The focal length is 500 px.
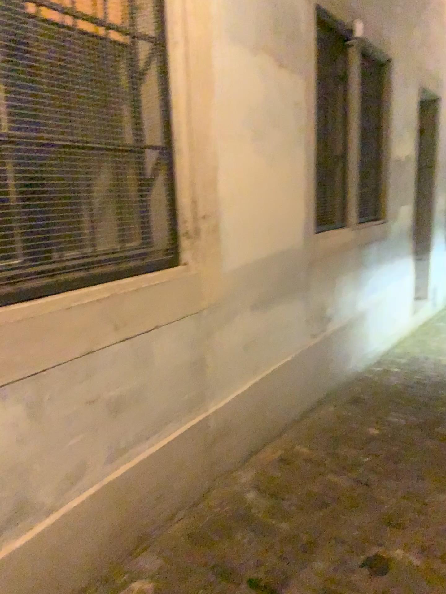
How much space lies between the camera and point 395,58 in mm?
4320

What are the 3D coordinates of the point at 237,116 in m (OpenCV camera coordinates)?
(0.07, -0.77, 2.18)

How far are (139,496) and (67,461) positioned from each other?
0.40 m

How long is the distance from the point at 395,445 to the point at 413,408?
61 cm

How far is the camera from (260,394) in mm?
2555

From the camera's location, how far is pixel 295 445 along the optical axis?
260 cm

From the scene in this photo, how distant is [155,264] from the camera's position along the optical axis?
188cm

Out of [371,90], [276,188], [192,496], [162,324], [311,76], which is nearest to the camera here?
[162,324]

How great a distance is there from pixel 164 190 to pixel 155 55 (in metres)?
0.48

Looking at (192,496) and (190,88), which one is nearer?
(190,88)

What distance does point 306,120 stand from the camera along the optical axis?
285cm

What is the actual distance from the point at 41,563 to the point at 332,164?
9.69 ft

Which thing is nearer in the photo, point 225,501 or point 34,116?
point 34,116

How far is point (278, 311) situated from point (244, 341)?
40cm

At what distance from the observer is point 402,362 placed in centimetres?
425

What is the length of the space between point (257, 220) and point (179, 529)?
1.40 m

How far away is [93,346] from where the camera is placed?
1.52 meters

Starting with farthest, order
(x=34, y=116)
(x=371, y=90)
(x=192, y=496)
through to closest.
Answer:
(x=371, y=90), (x=192, y=496), (x=34, y=116)

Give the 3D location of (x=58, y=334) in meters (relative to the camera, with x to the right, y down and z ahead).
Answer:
(-0.46, 0.12, 1.40)

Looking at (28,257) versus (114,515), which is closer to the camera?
(28,257)

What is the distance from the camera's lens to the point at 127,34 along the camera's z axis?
1.74 metres

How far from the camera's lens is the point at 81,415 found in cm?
150

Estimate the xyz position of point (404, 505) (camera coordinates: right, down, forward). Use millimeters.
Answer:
(758, 898, 2066)
